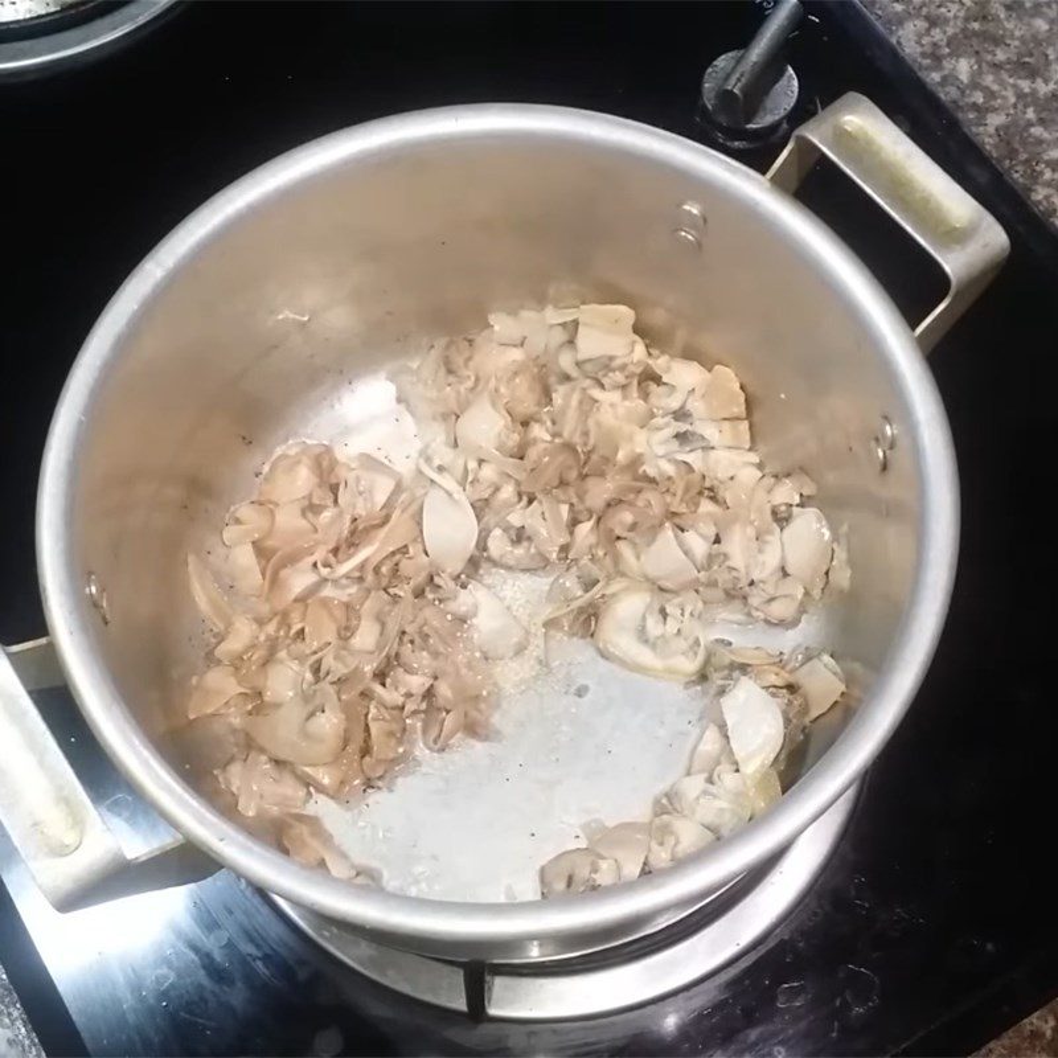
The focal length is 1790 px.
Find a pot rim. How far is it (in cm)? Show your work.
Position in the image: (553, 910)
Edge pixels: (44, 593), (956, 520)
Size in the image = sqrt((956 - 44)^2 + (593 - 520)^2) = 915 px
Physical size: about 23.3 cm
Distance from the camera = focal length * physical size / size in the image = 1790 * 23.3 / 915 = 45.6 cm
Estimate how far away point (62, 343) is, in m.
0.524
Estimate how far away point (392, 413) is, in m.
0.592
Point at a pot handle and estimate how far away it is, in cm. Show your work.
Position in the image: (902, 199)
Edge pixels: (817, 114), (987, 283)
Size in the image = sqrt((987 - 817)^2 + (283 - 114)^2) = 240 px
Physical size: about 6.6 cm
Distance from the camera = focal length * physical size / size in the image = 1790 * 6.6 / 240 = 49.2 cm
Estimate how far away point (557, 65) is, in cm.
55.0
